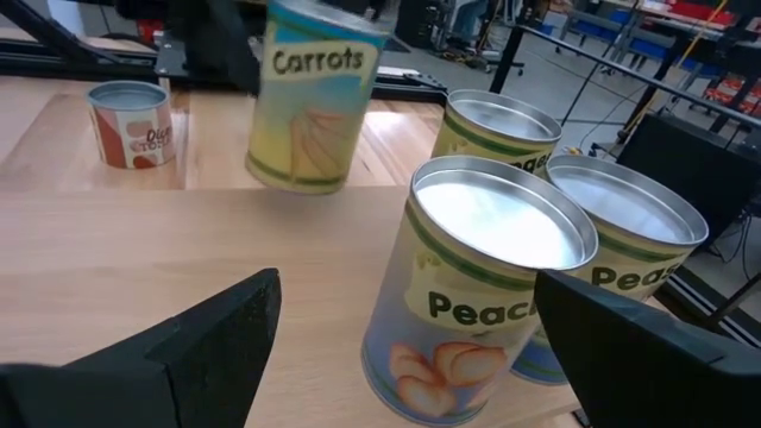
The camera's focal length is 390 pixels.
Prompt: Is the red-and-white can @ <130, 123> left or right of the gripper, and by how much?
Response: left by 22.0 cm

